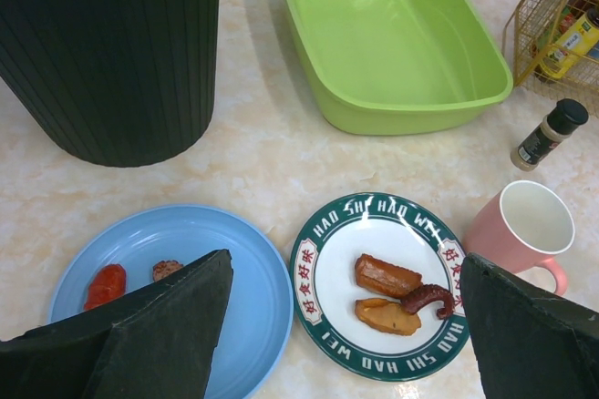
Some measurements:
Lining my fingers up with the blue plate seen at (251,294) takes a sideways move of 87 millimeters left.
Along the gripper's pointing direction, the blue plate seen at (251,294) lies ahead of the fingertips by 100 millimeters.
